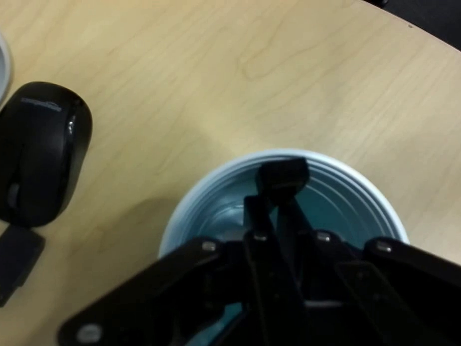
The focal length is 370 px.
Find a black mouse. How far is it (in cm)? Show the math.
Position in the image: (39, 137)
Opposite edges: (11, 223), (56, 84)
Size in pixels = sqrt((56 - 11)^2 + (223 - 84)^2) = 146 px
True size: about 9.5 cm
Depth = focal length * true size / size in pixels = 370 * 9.5 / 146 = 24.1 cm
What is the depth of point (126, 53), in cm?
27.0
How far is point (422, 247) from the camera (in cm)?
25.9
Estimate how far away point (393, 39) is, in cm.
27.6
